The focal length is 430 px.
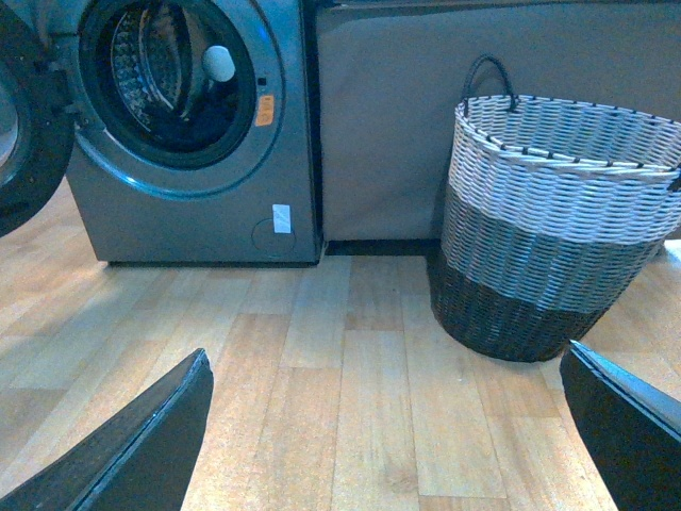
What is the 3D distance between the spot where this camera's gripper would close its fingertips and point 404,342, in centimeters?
80.2

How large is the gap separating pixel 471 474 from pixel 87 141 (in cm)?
102.9

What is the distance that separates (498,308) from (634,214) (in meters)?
0.26

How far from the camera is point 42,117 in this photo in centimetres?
85.6

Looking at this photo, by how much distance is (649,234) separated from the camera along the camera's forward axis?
2.131 ft

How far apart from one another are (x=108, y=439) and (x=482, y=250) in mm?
742

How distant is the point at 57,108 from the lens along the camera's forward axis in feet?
2.89

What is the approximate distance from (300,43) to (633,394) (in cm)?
90.0

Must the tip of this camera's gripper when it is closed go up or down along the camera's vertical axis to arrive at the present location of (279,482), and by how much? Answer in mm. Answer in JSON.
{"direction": "down", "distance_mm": 306}

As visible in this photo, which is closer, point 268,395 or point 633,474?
point 633,474

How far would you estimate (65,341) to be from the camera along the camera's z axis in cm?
89.0

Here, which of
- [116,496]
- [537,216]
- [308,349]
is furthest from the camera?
[308,349]

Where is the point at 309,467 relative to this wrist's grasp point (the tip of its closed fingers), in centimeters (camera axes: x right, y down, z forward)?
(-5.6, 29.4, 54.4)

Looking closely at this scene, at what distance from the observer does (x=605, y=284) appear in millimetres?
708

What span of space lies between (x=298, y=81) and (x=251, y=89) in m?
0.10

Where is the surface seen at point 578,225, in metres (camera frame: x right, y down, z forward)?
(0.370, -0.055, 0.657)

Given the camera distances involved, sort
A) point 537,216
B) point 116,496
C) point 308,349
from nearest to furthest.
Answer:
point 116,496 → point 537,216 → point 308,349

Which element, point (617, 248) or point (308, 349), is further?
point (308, 349)

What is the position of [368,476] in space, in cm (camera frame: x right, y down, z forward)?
(4.2, 32.4, 63.2)

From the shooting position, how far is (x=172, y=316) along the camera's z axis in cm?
95.9

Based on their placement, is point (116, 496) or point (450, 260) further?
point (450, 260)

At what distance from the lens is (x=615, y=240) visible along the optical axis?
0.66 metres

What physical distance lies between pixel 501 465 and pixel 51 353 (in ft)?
2.87

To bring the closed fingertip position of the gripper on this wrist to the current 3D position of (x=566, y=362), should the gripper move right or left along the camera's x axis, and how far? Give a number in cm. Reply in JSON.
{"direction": "right", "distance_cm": 4.5}

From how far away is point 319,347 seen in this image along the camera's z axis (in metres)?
0.87

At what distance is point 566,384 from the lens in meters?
0.10

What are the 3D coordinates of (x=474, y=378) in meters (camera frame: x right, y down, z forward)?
(0.251, 0.222, 0.796)
